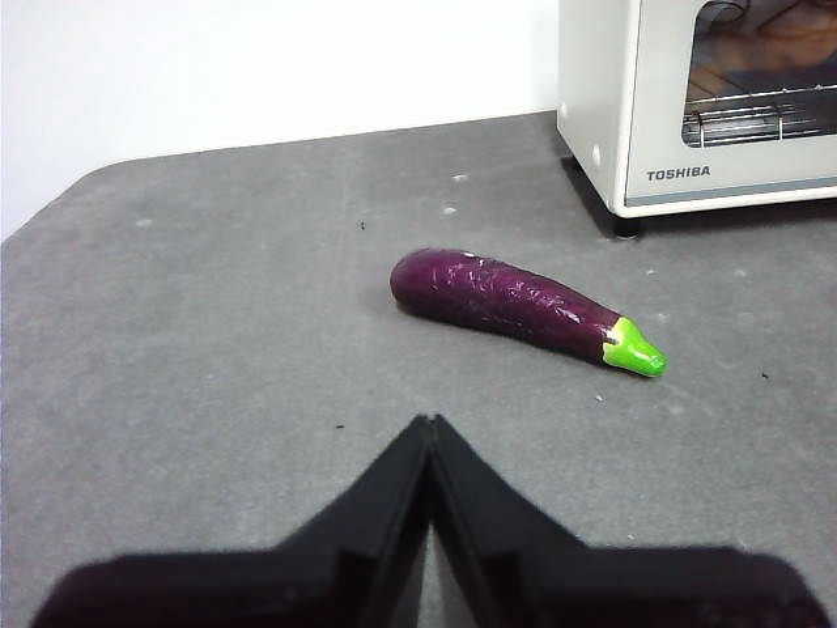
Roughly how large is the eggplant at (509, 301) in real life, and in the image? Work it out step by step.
Actual span ~ 15.8 cm
Opposite edges: (392, 270), (643, 337)
Span in the image = sqrt((643 - 392)**2 + (337 - 270)**2) = 260 px
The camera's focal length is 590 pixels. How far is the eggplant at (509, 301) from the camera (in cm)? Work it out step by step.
Distance from the camera = focal length * actual span / span in the image = 590 * 15.8 / 260 = 35.9 cm
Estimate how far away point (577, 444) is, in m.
0.280
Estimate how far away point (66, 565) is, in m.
0.253
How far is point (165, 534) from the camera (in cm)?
26.2
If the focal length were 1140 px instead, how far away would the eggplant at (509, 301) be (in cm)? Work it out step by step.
Distance from the camera = focal length * actual span / span in the image = 1140 * 15.8 / 260 = 69.3 cm
